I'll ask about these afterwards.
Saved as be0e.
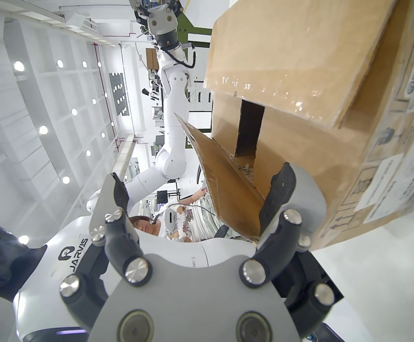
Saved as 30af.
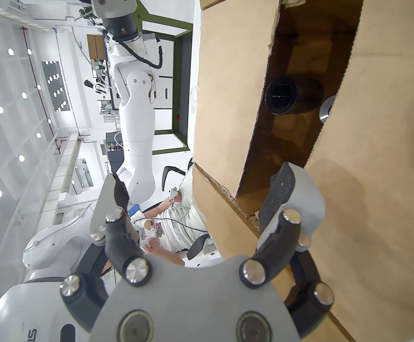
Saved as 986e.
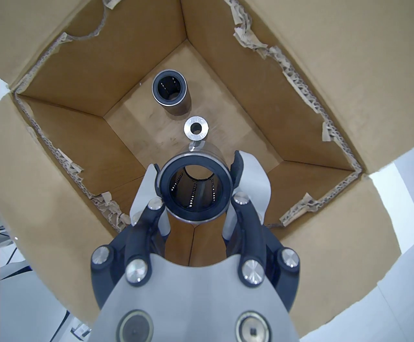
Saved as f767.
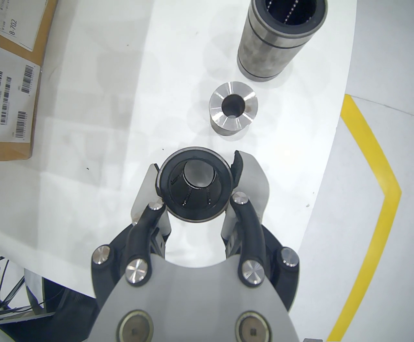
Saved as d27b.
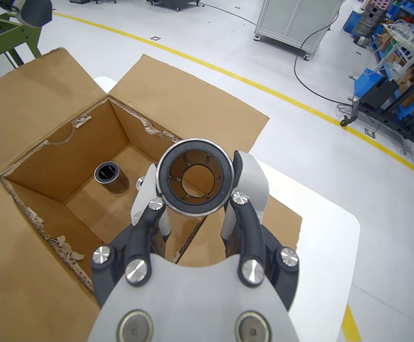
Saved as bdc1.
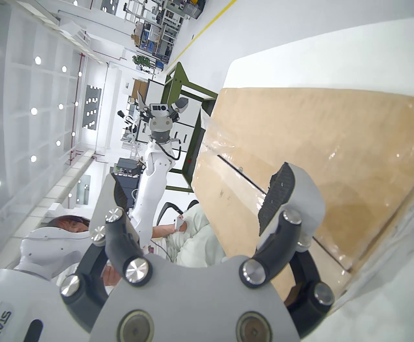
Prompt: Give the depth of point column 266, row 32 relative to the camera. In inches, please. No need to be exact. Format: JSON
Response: {"estimate_in": 53}

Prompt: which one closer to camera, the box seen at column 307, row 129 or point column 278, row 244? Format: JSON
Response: {"estimate": "point column 278, row 244"}

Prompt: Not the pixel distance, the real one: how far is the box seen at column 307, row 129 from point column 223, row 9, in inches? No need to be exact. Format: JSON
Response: {"estimate_in": 127}

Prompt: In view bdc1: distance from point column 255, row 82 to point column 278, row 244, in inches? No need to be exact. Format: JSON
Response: {"estimate_in": 20}

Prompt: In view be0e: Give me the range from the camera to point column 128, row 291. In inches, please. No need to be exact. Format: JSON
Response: {"estimate_in": 2}

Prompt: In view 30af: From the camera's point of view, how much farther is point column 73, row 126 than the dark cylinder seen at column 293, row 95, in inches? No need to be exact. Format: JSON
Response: {"estimate_in": 220}

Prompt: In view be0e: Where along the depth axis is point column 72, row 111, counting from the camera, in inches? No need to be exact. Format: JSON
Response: {"estimate_in": 192}

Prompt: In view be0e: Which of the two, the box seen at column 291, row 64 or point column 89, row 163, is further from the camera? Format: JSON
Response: {"estimate": "point column 89, row 163"}

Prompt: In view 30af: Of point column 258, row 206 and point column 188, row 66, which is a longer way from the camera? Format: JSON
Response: {"estimate": "point column 188, row 66"}

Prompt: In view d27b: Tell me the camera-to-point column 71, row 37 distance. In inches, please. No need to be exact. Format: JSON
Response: {"estimate_in": 78}

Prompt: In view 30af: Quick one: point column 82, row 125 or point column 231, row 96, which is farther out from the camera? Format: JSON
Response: {"estimate": "point column 82, row 125"}

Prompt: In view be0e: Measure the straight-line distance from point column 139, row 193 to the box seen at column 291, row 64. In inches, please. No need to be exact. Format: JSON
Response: {"estimate_in": 23}

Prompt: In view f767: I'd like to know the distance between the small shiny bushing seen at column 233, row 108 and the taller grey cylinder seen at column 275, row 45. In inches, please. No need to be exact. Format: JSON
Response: {"estimate_in": 2}

